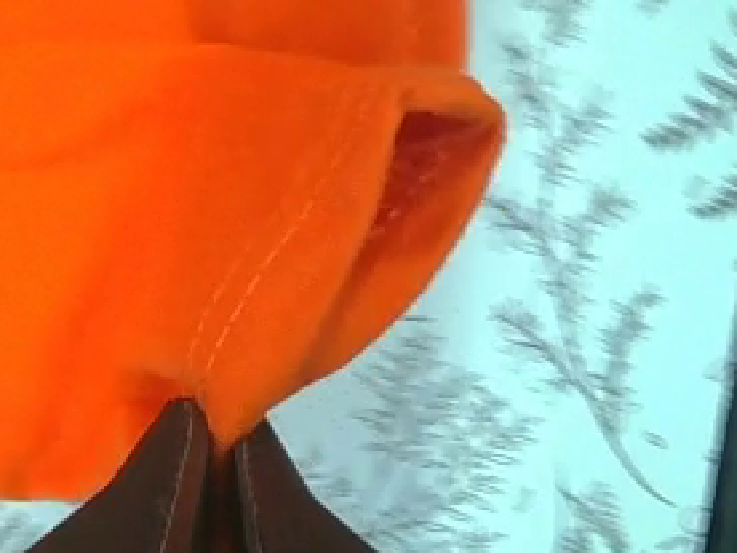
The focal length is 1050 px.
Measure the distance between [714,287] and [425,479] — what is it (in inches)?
3.10

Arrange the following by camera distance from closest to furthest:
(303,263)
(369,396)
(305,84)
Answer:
(303,263)
(305,84)
(369,396)

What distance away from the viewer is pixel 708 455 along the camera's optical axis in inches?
10.05

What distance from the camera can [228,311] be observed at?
154 millimetres

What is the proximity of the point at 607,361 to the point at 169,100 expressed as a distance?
0.378 ft

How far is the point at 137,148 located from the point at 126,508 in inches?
4.38

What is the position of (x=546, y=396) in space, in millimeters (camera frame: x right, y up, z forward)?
(39, -27, 242)

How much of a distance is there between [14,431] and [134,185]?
0.055 m

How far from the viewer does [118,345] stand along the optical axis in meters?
0.196

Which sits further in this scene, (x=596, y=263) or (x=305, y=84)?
(x=596, y=263)

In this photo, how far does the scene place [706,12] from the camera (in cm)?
23.9

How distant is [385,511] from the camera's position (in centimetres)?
23.6

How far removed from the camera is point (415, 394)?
234 mm

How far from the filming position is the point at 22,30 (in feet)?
0.636

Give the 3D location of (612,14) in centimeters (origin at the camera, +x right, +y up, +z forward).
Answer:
(5.1, 5.6, 23.4)

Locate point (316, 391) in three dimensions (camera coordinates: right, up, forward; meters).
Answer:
(-0.012, -0.025, 0.227)

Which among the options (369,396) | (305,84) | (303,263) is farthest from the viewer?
(369,396)

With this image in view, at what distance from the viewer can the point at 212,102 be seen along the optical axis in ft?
0.645

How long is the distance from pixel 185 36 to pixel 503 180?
76 millimetres

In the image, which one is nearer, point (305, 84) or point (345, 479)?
point (305, 84)

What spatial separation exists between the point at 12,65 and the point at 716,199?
0.156 meters

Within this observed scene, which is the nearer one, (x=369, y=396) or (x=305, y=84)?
(x=305, y=84)

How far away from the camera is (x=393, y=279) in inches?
6.29
